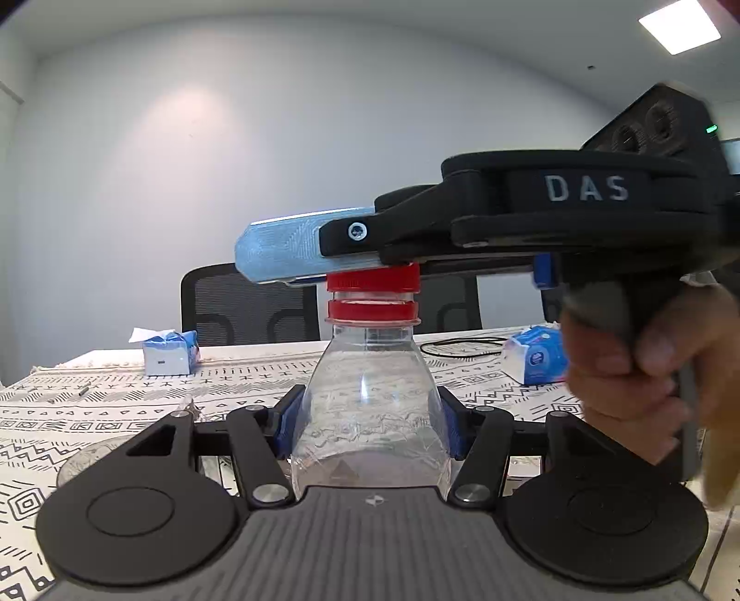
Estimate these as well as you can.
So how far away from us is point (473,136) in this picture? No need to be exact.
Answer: ~202 cm
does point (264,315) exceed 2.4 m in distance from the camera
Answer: no
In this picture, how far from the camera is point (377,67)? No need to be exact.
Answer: ~184 cm
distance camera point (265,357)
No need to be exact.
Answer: ~82 cm
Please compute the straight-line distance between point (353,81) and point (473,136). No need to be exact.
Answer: ~87 cm
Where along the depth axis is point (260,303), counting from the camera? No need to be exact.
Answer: ~111 cm
